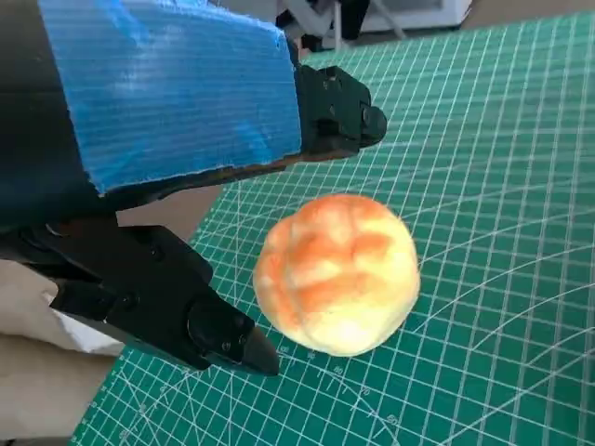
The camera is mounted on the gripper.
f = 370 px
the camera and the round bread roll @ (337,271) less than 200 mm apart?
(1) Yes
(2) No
1

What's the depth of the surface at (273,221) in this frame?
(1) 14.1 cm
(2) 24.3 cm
2

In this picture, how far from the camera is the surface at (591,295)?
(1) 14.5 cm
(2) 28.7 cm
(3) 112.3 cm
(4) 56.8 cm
1

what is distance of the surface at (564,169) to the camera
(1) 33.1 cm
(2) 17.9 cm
2

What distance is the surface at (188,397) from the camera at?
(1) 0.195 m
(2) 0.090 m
1

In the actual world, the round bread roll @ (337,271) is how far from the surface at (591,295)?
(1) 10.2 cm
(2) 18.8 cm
1

